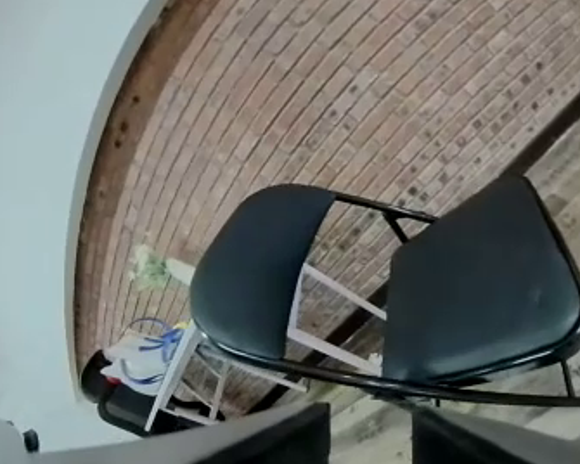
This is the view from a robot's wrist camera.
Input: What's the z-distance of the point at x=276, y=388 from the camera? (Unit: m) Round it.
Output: 1.56 meters
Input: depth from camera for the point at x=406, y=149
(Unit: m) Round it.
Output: 0.88 meters
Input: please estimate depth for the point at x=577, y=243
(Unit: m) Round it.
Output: 0.47 meters
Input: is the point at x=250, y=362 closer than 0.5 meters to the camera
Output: yes
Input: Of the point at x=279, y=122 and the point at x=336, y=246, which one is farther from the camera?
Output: the point at x=336, y=246
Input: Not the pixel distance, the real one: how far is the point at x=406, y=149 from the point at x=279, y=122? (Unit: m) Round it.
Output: 0.45 meters
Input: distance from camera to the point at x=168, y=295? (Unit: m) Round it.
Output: 1.31 meters
